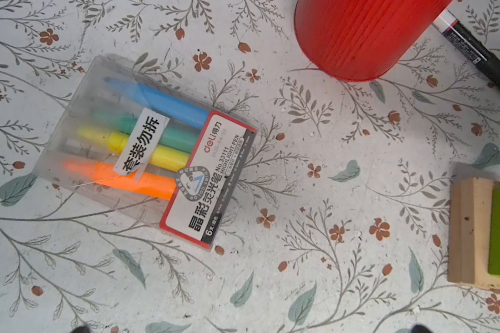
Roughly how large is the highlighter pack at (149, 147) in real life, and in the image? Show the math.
True span ~ 13.5 cm
Edge pixels: (65, 111), (235, 185)
Apparent span = sqrt((235 - 65)**2 + (185 - 111)**2) = 185 px
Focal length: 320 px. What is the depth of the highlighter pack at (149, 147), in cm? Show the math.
Distance from the camera = focal length * true span / apparent span = 320 * 13.5 / 185 = 23.4 cm
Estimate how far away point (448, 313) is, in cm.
24.7
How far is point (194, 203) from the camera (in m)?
0.23
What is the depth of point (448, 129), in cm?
28.3
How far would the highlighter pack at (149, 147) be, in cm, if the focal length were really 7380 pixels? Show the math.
Distance from the camera = focal length * true span / apparent span = 7380 * 13.5 / 185 = 538.5 cm
